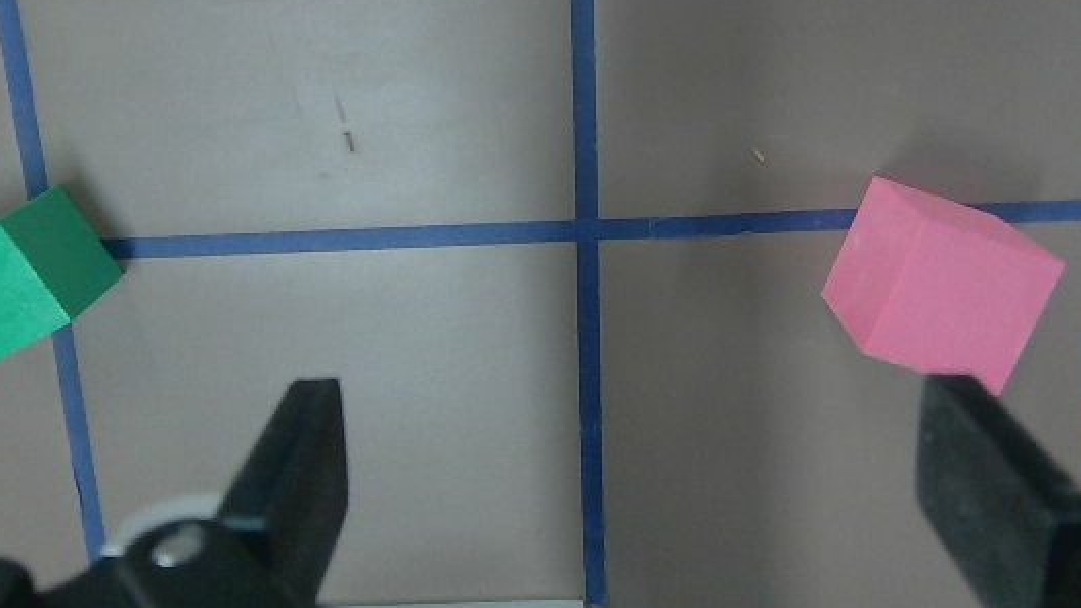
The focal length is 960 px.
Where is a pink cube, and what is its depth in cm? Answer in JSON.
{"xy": [938, 289], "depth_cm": 36.4}
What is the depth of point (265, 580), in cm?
9.5
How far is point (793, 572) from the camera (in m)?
0.47
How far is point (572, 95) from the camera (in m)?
0.41
